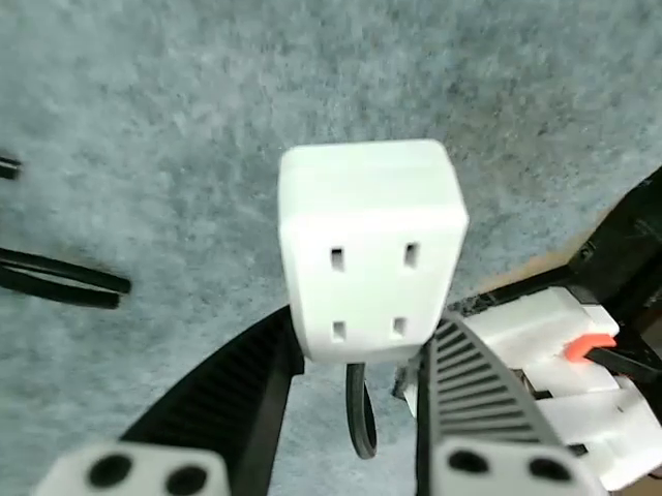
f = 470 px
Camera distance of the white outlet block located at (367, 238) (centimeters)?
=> Around 7.9cm.
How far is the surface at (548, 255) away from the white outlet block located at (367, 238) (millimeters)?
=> ~145mm
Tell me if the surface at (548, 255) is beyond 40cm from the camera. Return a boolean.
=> false
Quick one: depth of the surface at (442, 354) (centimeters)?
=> Estimated at 10.3cm.
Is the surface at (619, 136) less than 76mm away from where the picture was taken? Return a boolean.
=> false
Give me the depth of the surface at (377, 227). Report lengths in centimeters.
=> The surface at (377, 227) sits about 7.8cm away.
